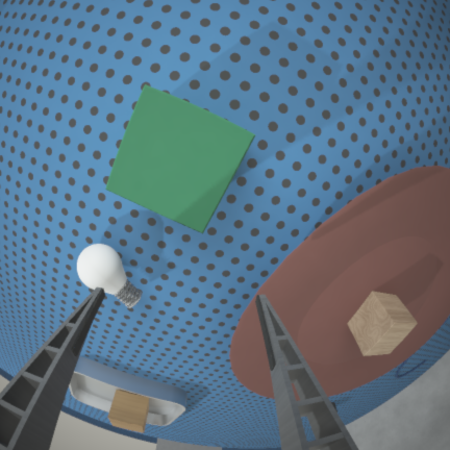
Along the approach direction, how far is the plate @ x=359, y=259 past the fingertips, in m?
0.036
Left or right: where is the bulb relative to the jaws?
left
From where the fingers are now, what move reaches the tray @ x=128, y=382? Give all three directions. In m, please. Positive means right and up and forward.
[-0.067, -0.169, 0.033]
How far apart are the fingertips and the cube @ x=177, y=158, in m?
0.058
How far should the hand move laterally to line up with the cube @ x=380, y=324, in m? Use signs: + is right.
0.139
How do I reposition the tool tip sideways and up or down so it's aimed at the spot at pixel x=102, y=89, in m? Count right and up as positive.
[-0.042, 0.091]
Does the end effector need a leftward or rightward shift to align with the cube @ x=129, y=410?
left
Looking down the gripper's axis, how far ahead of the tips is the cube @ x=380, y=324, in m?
0.007
